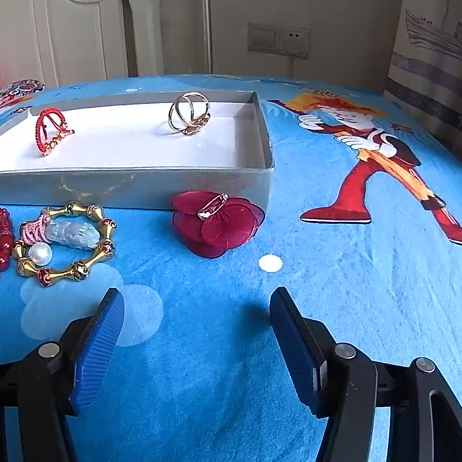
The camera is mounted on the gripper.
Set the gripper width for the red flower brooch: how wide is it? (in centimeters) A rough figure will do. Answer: Around 5 cm, I'd say.
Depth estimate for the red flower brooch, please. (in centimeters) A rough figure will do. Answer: That's 15 cm.
